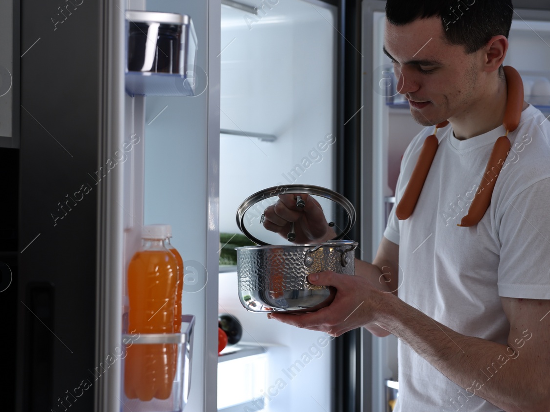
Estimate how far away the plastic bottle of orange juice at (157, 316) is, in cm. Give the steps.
Edge pixels: (156, 224), (150, 400)
Real span ~ 24.0 cm
Span in pixels = sqrt((156 - 150)**2 + (400 - 224)**2) = 176 px
Focal length ~ 640 px
Depth = focal length * real span / span in pixels = 640 * 24.0 / 176 = 87.3 cm
